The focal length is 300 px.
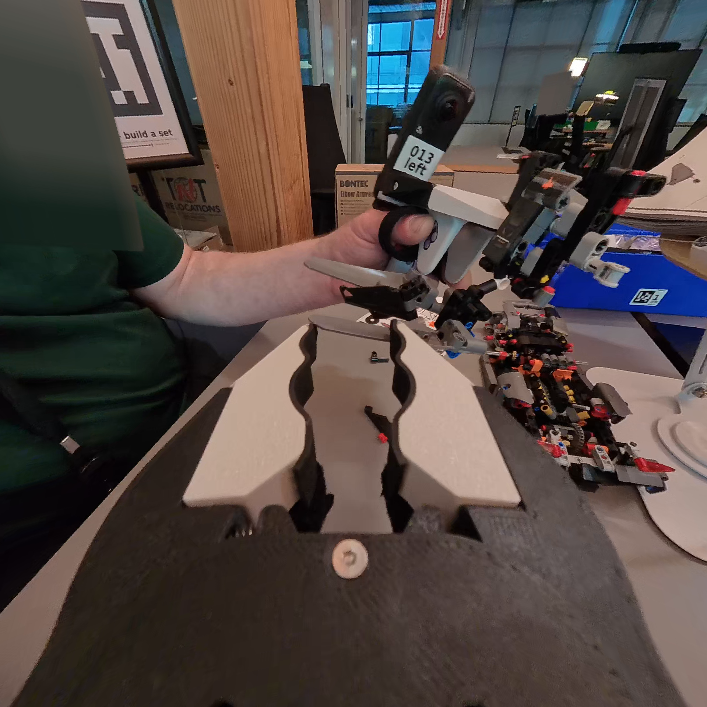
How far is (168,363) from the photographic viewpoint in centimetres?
37.7

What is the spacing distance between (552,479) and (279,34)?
0.86 meters

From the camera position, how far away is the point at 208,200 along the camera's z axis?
2596mm

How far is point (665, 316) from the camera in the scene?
0.50 metres

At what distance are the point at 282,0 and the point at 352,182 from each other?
33.2 centimetres

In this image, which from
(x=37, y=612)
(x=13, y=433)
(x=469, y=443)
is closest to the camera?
(x=469, y=443)

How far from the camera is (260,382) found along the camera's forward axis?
9.4 centimetres

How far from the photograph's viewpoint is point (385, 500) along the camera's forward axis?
0.864 ft

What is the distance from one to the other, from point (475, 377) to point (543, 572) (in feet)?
1.17

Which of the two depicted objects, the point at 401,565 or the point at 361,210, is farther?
the point at 361,210

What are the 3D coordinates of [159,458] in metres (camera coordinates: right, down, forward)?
(-0.046, 0.025, 0.070)

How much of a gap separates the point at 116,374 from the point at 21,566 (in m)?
0.18

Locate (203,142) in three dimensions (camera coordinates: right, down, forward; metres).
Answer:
(-1.143, -1.602, 2.253)

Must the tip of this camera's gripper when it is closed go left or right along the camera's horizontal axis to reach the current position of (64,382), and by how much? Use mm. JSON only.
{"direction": "left", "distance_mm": 268}

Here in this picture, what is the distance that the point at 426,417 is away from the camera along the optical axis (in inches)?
3.24

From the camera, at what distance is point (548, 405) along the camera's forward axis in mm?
300

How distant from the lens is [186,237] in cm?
240.6

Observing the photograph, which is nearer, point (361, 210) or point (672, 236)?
point (672, 236)

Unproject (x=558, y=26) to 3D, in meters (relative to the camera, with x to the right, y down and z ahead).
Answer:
(3.191, -5.098, 4.628)

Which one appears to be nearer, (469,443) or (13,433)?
(469,443)

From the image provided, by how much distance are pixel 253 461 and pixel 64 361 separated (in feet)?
1.03

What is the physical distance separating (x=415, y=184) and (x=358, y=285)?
9.0cm

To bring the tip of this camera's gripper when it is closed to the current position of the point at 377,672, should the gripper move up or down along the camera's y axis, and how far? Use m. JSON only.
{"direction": "down", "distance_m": 0.056}

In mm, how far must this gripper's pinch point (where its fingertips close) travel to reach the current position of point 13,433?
298

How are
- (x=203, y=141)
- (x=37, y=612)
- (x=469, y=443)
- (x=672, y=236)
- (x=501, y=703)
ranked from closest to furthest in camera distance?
(x=501, y=703), (x=469, y=443), (x=37, y=612), (x=672, y=236), (x=203, y=141)

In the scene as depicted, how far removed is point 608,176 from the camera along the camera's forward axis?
0.409 feet

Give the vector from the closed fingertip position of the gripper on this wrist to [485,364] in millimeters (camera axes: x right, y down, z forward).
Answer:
(171, 29, 232)
